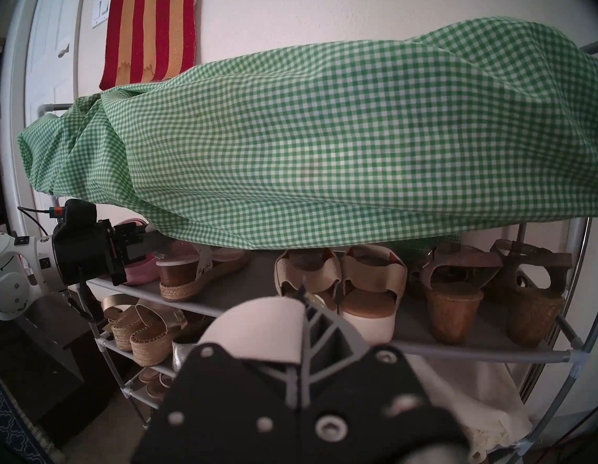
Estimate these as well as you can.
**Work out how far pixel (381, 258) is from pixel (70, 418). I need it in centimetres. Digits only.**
123.0

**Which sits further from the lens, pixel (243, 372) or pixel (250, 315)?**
pixel (250, 315)

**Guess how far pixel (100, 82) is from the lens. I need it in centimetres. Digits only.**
61.5

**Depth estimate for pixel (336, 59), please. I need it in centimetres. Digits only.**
16.5

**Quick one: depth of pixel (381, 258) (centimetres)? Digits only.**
34.7

